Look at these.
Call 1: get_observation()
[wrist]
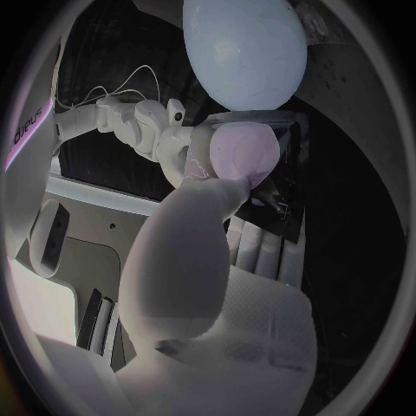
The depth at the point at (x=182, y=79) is 748 mm.
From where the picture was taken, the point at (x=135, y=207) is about 1505 mm away.
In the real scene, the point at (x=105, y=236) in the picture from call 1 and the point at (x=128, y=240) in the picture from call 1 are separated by 317 mm, point to point.
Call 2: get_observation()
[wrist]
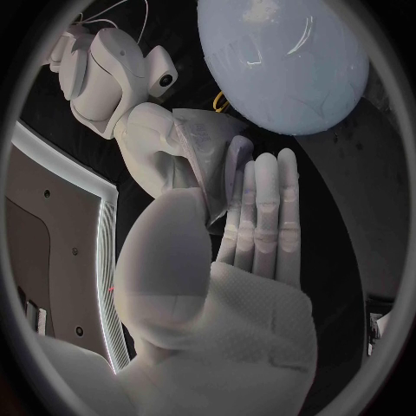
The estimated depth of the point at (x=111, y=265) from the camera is 959 mm.
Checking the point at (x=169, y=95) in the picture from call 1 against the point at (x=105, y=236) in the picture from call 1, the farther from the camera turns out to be the point at (x=105, y=236) in the picture from call 1.
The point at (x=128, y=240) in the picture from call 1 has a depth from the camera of 1272 mm.
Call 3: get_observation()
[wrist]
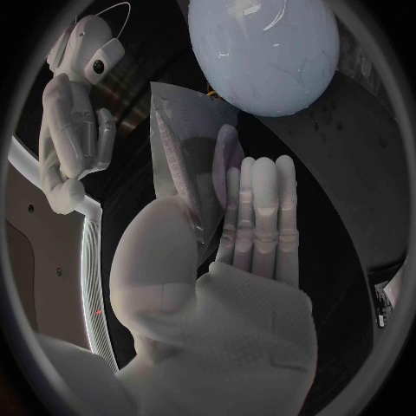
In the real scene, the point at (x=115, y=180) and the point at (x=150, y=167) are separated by 596 mm, point to point.
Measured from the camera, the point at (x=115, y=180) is 1086 mm away.
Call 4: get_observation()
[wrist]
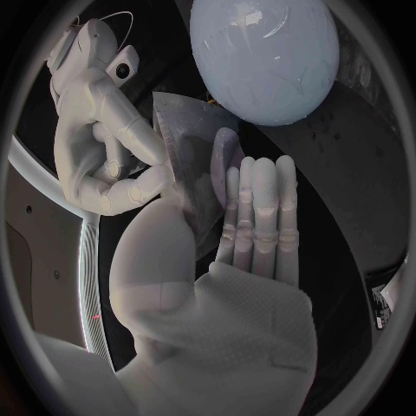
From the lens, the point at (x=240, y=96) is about 89 mm away.
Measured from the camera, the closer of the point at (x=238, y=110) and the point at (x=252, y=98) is the point at (x=252, y=98).
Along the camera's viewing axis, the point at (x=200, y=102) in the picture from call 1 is 915 mm out.
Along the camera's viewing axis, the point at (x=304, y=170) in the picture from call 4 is 219 mm out.
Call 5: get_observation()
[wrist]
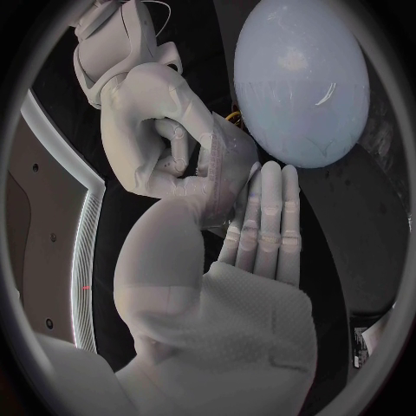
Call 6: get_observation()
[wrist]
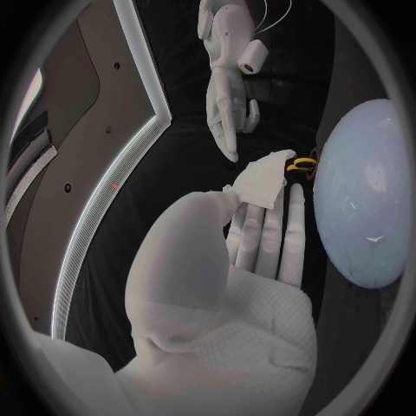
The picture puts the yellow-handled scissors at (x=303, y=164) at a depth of 256 mm.
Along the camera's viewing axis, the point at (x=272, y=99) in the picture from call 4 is 76 mm out.
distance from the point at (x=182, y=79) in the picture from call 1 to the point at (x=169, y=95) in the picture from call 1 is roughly 168 mm
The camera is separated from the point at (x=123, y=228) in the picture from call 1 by 1303 mm.
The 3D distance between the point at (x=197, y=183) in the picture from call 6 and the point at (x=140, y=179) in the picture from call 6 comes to 672 mm.
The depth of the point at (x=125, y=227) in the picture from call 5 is 829 mm.
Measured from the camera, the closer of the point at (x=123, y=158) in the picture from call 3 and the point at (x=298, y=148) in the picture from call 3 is the point at (x=298, y=148) in the picture from call 3.
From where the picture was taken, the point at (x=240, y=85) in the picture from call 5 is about 99 mm away.
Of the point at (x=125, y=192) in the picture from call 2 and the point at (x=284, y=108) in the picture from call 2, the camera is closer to the point at (x=284, y=108) in the picture from call 2.
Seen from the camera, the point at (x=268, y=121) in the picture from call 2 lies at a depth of 86 mm.
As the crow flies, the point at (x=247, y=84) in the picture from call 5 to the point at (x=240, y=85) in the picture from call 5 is 14 mm.
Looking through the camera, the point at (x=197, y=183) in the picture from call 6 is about 868 mm away.
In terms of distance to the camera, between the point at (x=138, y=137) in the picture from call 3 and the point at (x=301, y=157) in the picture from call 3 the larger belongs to the point at (x=138, y=137) in the picture from call 3.
